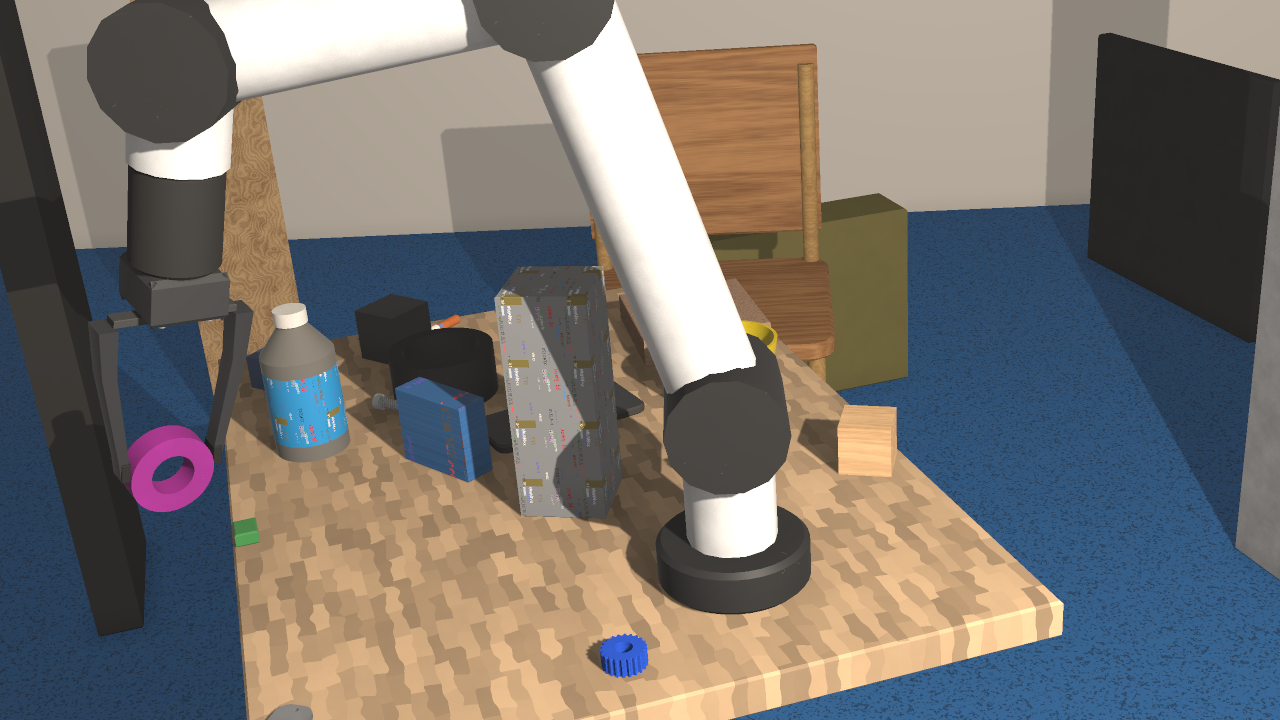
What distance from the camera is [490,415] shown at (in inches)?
53.53

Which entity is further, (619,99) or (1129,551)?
(1129,551)

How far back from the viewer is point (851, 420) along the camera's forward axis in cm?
121.2

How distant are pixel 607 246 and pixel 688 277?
0.194ft

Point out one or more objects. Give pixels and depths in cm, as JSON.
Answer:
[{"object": "bolt", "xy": [384, 402], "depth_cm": 140.0}, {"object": "block", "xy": [867, 440], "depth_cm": 120.0}]

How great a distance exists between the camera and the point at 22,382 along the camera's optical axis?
11.832 feet

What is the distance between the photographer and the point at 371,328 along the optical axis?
4.946ft

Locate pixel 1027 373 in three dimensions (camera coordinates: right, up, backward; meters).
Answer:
(0.859, -0.030, -3.209)

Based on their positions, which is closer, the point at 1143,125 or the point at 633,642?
the point at 633,642

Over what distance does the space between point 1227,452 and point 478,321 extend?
1.799m

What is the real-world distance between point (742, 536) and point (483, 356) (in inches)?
17.40

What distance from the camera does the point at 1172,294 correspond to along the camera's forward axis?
350.4cm

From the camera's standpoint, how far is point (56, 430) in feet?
7.725

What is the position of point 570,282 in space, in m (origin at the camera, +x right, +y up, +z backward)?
(-0.054, 0.061, -1.135)

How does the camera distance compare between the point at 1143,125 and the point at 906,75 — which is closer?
the point at 1143,125

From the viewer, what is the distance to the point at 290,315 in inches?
50.44

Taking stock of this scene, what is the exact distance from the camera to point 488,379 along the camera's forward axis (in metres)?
1.407

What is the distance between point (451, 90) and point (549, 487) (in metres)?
3.269
